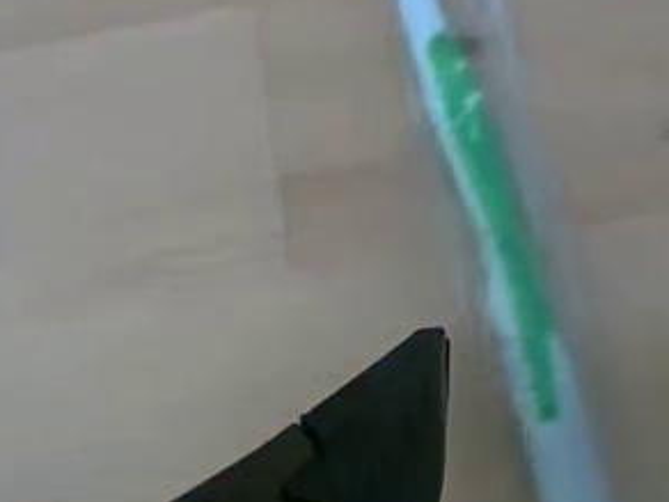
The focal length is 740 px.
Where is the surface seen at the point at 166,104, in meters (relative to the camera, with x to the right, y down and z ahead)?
(-0.027, -0.024, 0.131)

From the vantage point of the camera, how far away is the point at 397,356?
0.10 meters

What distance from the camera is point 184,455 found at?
12.7 centimetres

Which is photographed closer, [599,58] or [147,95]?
[599,58]

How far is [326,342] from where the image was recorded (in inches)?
4.80

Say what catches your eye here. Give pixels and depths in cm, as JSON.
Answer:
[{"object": "green accent", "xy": [489, 205], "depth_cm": 11.5}]

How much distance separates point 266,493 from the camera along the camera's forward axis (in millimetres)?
64

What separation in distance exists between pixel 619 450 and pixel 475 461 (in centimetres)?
2.2

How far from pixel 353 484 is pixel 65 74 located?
0.10 m

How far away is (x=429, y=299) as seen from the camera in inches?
4.63

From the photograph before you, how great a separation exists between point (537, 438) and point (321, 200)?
5.1 cm

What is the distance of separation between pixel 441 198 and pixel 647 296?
0.04 meters

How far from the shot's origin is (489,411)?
11.5cm

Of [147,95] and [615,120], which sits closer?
[615,120]

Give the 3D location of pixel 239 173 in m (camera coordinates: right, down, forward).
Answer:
(-0.015, -0.013, 0.127)

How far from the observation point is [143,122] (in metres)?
0.13

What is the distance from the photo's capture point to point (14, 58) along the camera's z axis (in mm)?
139
